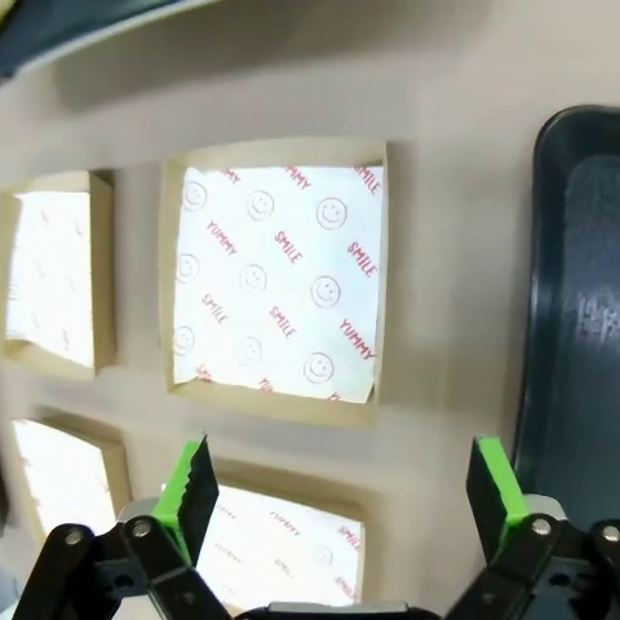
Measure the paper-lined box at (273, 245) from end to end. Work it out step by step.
Physical size ≈ 15.5 cm
Endpoints: (273, 140), (273, 412)
Size in the image = 412 − 140 = 272 px
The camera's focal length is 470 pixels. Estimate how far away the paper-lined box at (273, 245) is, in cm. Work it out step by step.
Distance from the camera = focal length × physical size / size in the image = 470 × 15.5 / 272 = 26.8 cm
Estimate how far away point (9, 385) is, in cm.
37.9
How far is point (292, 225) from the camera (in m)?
0.26
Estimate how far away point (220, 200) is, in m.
0.27
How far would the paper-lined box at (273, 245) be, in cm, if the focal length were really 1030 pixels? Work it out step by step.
Distance from the camera = focal length × physical size / size in the image = 1030 × 15.5 / 272 = 58.7 cm
